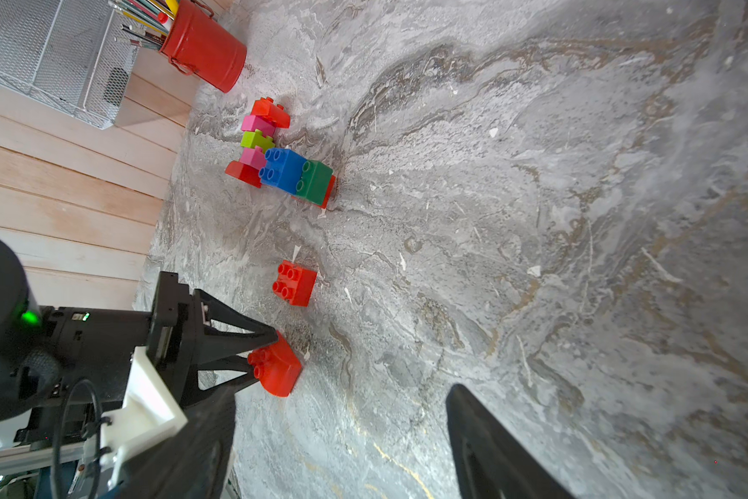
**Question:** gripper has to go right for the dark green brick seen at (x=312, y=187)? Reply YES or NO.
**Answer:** NO

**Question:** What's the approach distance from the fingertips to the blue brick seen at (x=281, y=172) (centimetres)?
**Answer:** About 18.1 centimetres

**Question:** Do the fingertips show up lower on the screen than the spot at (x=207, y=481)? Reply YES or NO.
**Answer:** NO

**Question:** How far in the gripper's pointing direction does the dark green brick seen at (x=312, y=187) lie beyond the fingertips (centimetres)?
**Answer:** About 17.8 centimetres

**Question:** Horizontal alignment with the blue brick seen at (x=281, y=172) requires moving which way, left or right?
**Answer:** Left

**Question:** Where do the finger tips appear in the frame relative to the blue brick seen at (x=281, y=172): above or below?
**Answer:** Below

